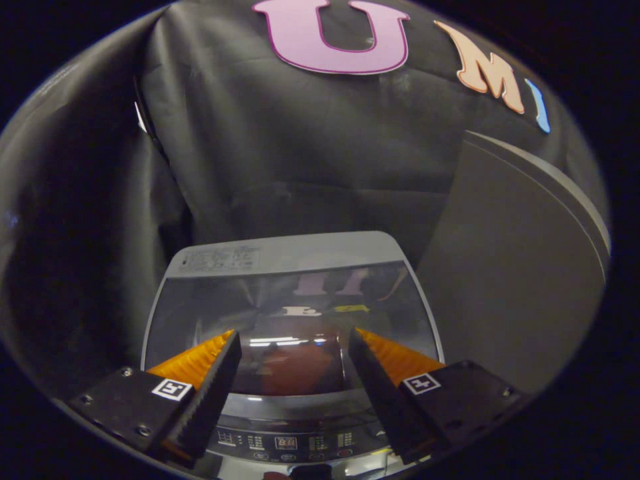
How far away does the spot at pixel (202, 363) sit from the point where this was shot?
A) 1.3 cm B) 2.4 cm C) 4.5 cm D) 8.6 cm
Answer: D)
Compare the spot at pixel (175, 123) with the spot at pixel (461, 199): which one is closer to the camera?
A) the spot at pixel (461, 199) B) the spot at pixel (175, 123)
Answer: B)
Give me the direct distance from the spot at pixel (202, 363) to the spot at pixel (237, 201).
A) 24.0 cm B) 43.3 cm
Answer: A)
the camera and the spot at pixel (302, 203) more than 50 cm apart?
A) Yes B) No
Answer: B)
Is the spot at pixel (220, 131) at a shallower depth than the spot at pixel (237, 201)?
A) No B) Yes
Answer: B)
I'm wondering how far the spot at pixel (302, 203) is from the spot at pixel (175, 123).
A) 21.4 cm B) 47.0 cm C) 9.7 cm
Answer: A)
